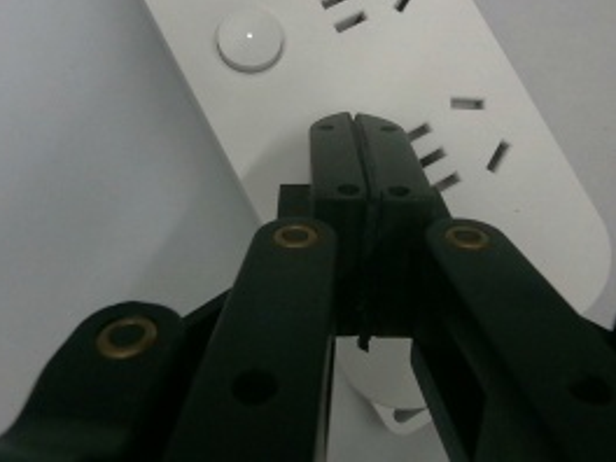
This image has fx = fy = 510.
Input: How far from the camera would you say the round button at [248, 40] is? (Unit: centimeters) Number only.
Output: 11.1
Input: How much is the width of the round button at [248, 40]? (Unit: centimeters) Number only.
Output: 1.5
